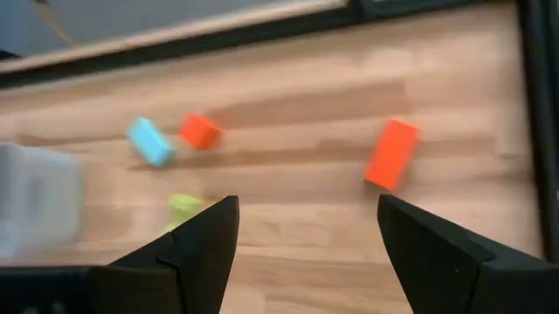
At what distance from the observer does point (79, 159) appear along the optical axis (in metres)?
0.396

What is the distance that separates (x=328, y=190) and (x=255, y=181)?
0.273 feet

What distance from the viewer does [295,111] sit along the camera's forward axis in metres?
0.314

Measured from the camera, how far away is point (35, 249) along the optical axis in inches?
13.24

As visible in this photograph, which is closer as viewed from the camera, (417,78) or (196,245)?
(196,245)

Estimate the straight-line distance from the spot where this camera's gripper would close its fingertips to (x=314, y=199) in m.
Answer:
0.197

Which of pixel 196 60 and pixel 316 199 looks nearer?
pixel 316 199

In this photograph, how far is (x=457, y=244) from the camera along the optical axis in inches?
2.64

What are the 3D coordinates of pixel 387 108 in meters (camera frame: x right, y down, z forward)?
(0.104, -0.050, 0.288)

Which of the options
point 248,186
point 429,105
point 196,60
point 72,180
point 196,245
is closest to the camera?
point 196,245

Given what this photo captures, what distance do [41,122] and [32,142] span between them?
0.034m

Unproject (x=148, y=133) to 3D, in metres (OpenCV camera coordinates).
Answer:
(-0.170, -0.030, 0.349)

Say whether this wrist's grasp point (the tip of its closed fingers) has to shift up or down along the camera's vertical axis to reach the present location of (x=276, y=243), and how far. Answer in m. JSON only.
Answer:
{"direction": "down", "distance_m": 0.077}

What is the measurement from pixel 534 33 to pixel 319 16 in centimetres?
19.3

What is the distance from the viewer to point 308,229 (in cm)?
30.4

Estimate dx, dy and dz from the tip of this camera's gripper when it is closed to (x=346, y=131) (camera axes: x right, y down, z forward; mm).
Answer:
(53, -46, 189)

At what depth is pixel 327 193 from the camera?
300 mm

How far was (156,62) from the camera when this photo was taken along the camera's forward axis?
367 mm

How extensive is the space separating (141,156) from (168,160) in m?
0.042

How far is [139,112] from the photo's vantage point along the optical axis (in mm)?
371

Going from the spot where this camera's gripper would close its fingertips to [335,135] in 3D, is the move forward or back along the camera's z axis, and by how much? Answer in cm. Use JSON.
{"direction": "forward", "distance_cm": 19.2}

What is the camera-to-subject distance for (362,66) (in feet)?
0.974

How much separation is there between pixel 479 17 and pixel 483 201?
0.176 m

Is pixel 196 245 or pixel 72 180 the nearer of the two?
pixel 196 245

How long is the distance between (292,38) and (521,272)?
1.022ft

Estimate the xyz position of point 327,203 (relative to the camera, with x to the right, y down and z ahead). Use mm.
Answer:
(45, 49, 300)

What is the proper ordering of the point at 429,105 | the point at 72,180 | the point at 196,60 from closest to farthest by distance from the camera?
the point at 429,105
the point at 196,60
the point at 72,180
